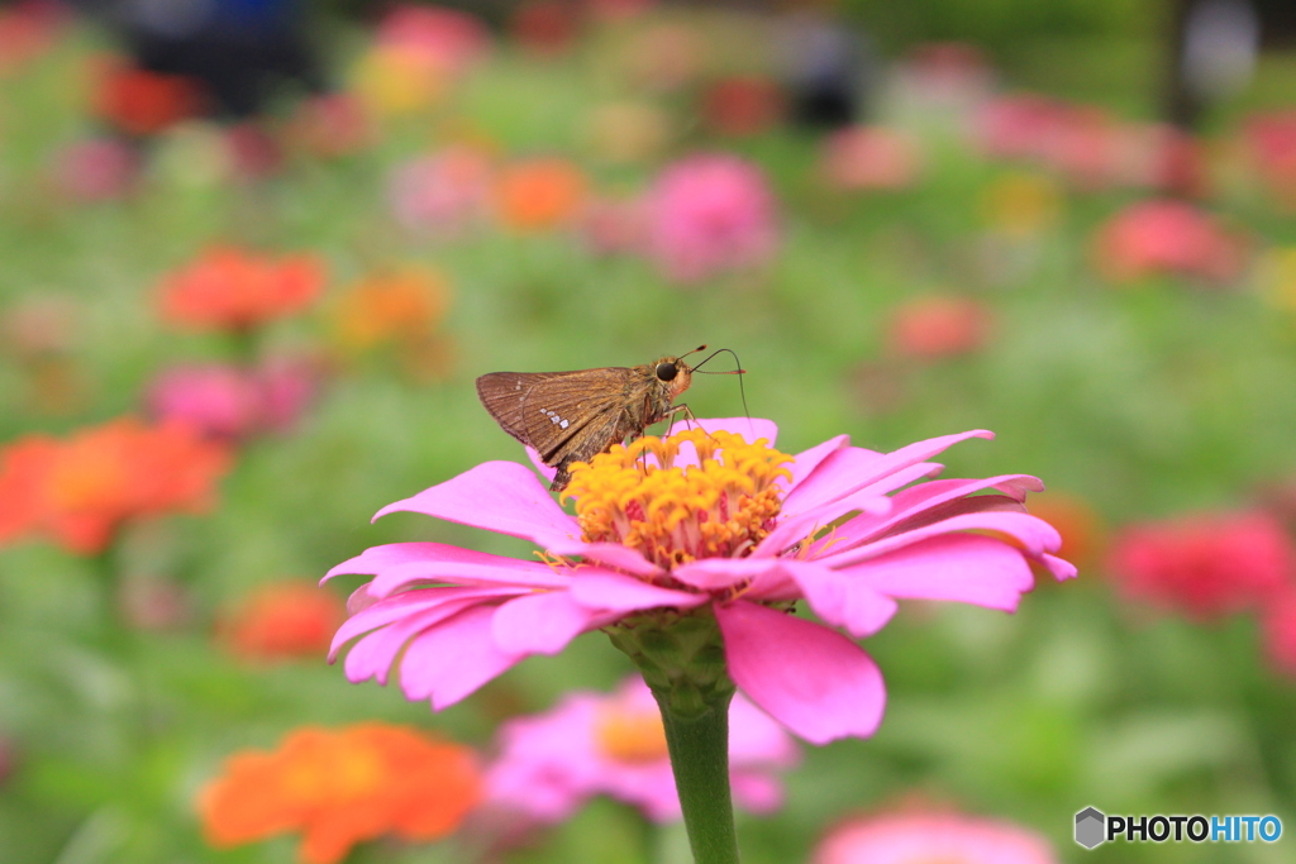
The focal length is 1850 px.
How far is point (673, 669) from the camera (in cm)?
16.1
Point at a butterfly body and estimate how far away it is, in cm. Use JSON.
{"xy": [584, 407], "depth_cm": 20.1}
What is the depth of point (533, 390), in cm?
20.1
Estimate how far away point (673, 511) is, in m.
0.176
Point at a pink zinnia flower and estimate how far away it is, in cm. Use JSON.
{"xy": [700, 564], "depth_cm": 15.5}
